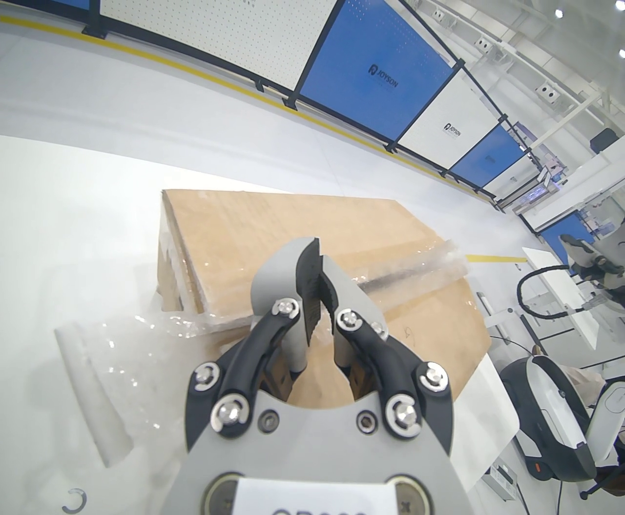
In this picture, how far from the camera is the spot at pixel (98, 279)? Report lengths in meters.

I'd say 0.246 meters.

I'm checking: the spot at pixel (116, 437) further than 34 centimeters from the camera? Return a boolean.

false

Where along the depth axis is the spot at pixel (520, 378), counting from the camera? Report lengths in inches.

Estimated at 54.7 inches.

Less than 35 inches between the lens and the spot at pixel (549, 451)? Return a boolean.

false

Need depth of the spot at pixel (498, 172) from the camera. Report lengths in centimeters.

I'd say 400.5 centimeters.

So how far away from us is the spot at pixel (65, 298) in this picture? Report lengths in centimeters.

It's about 22.2 centimeters away.

